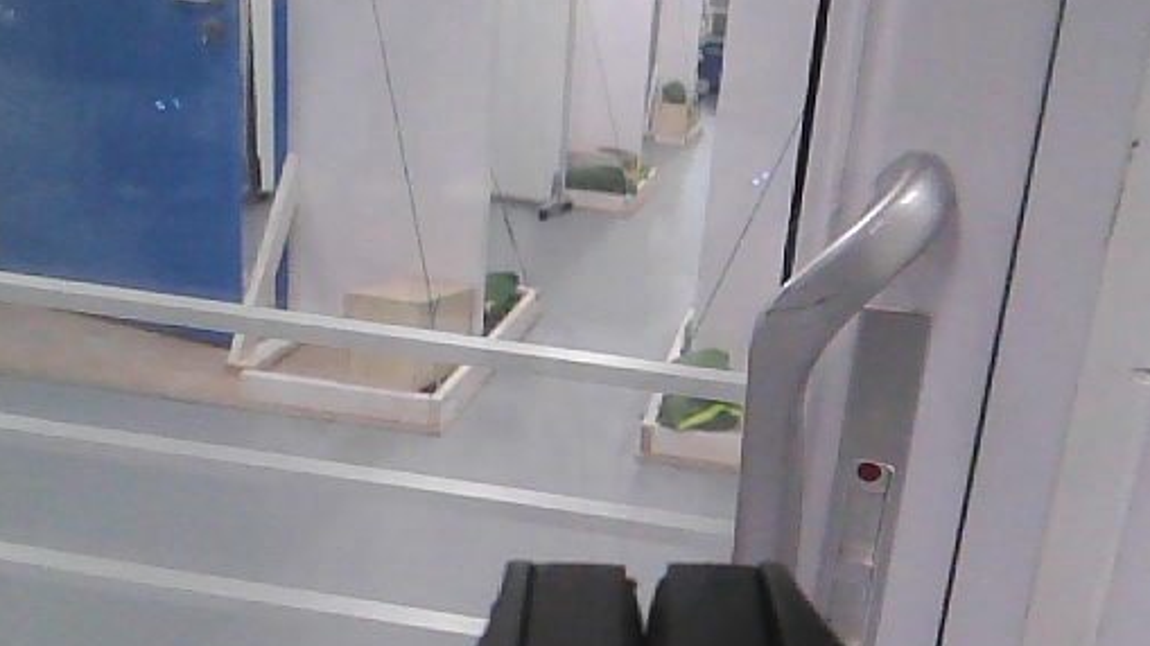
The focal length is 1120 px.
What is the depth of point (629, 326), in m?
0.484
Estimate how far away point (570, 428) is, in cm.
47.0
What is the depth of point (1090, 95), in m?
0.402
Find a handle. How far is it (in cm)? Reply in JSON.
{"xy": [841, 281], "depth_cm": 38.4}
